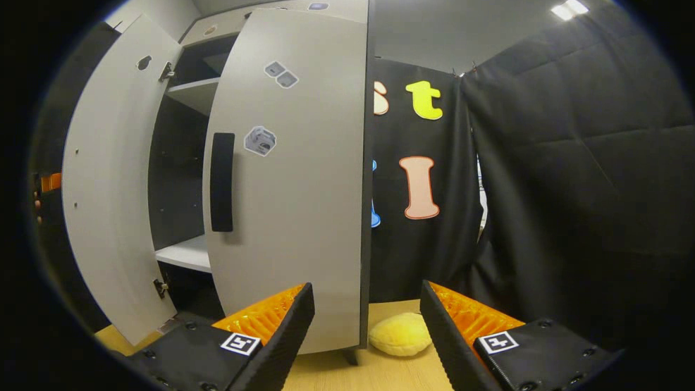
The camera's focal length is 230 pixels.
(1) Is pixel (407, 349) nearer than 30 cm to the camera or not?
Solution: no
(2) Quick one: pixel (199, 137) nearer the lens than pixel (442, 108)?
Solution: yes
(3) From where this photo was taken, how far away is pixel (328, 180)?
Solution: Looks like 34.2 cm.
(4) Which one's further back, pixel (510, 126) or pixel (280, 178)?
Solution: Pixel (510, 126) is farther.
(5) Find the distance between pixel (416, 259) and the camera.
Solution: Maybe 86.9 cm.
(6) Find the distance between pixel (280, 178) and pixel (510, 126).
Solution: It comes to 86.4 cm.
